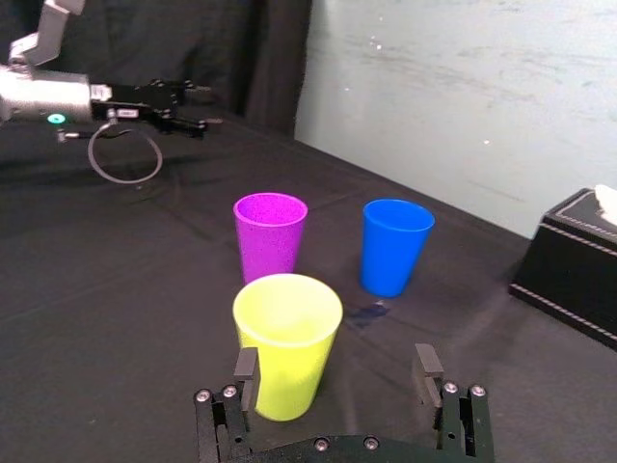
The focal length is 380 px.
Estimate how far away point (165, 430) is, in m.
0.24
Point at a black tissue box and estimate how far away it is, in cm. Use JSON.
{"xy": [578, 280], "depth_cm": 34.5}
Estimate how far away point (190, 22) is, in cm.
83.4
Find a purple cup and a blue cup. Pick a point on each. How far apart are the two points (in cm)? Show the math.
Purple cup: pixel (271, 232), depth ~ 31.4 cm
Blue cup: pixel (395, 246), depth ~ 33.6 cm
Offset across the image ~ 10.8 cm
Depth offset = 33.6 - 31.4 = 2.2 cm
Total distance = sqrt(offset across the image**2 + depth offset**2) = sqrt(10.8**2 + 2.2**2) = 11.0 cm
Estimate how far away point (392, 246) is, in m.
0.34
